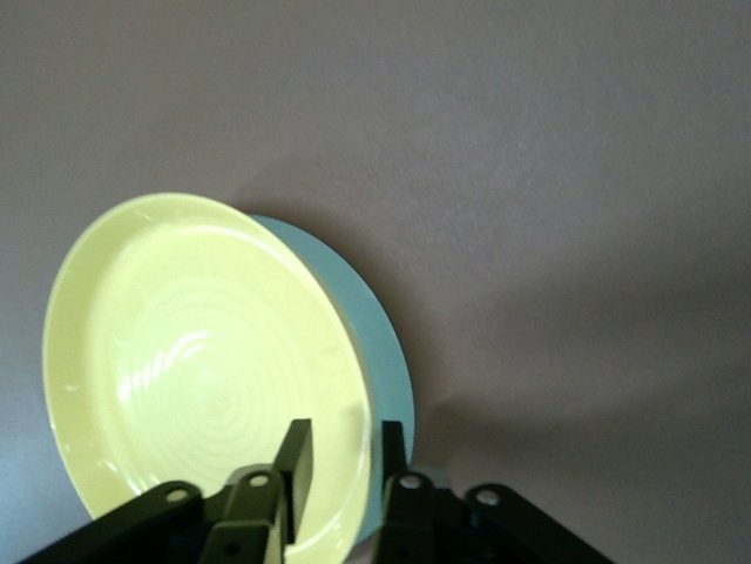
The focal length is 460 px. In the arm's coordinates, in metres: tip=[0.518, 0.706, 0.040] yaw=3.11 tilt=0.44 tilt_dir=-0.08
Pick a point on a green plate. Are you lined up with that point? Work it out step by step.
Green plate: pixel (381, 353)
Going straight down, the gripper lands at: (371, 429)
Error right in the image: about -0.003 m
Error up in the image: about 0.027 m
Image right, in the arm's axes = (cos(yaw), sin(yaw)) = (cos(3.11), sin(3.11)) = (-1.000, 0.032)
Image up, in the arm's axes = (-sin(yaw), cos(yaw)) = (-0.032, -1.000)
Move = error right * image right + error up * image up = -0.003 * (-1.000, 0.032) + 0.027 * (-0.032, -1.000) = (0.002, -0.027) m
New position = tip + move = (0.518, 0.706) + (0.002, -0.027) = (0.520, 0.679) m
Distance to move = sqrt(0.002^2 + (-0.027)^2) = 0.027 m
Lined up (within 0.02 m)? 0.027 >= 0.02, so no
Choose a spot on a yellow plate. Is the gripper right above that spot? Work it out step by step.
Yellow plate: pixel (201, 364)
Going straight down, the gripper lands at: (371, 429)
Error right in the image: about -0.105 m
Error up in the image: about 0.011 m
Image right, in the arm's axes = (cos(yaw), sin(yaw)) = (cos(3.11), sin(3.11)) = (-1.000, 0.032)
Image up, in the arm's axes = (-sin(yaw), cos(yaw)) = (-0.032, -1.000)
Move = error right * image right + error up * image up = -0.105 * (-1.000, 0.032) + 0.011 * (-0.032, -1.000) = (0.105, -0.014) m
New position = tip + move = (0.518, 0.706) + (0.105, -0.014) = (0.623, 0.692) m
Distance to move = sqrt(0.105^2 + (-0.014)^2) = 0.106 m
Lined up (within 0.02 m)? 0.106 >= 0.02, so no
